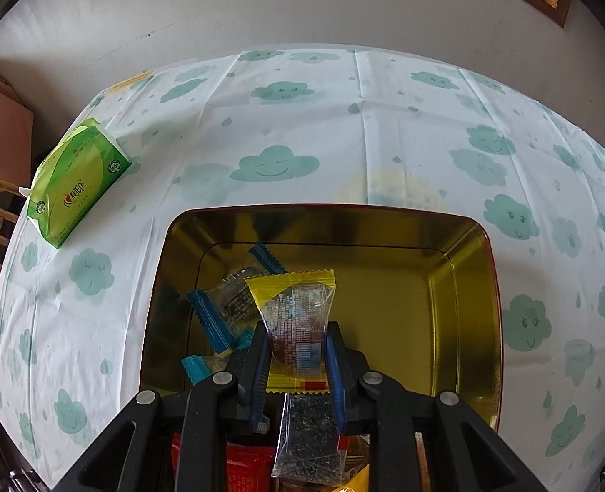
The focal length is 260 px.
camera to the spot at pixel (353, 154) distance pls
Report lengths in cm. Leave out the unit. 20.3
What depth would a depth sensor at the camera report for the spot at pixel (383, 308)? Report lengths in cm. Leave out the unit. 15.2
Locate a yellow snack and estimate the distance from the camera (cm). (296, 310), 10.8 centimeters
From the camera, how far is the tin at (458, 248)? Report lengths in cm. Leave out the unit. 13.8
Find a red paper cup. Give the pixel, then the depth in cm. not in this picture
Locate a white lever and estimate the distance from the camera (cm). not visible
